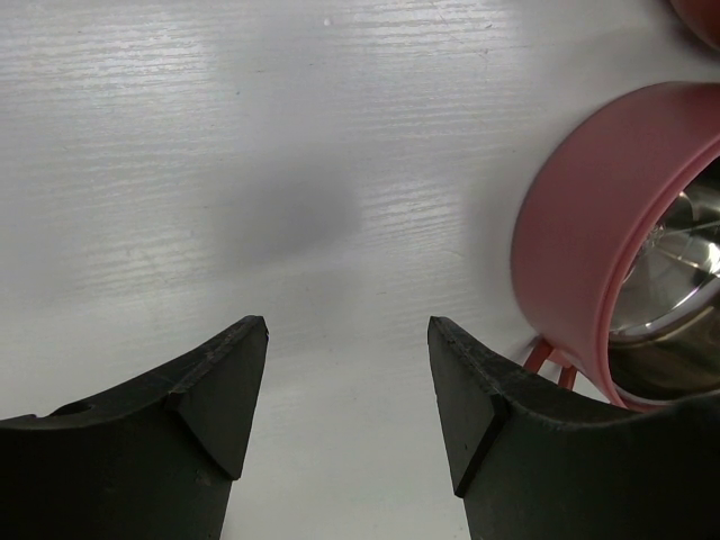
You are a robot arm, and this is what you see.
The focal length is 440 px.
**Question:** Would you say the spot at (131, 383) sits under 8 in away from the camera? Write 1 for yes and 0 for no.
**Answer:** 1

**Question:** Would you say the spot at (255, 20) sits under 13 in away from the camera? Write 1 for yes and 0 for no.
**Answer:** 1

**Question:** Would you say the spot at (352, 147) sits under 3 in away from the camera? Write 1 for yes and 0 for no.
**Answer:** 0

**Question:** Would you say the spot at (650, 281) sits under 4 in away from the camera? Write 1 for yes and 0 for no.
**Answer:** 0

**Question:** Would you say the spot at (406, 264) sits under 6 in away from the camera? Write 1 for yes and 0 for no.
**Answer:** 0

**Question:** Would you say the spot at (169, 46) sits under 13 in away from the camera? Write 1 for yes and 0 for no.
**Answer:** 1

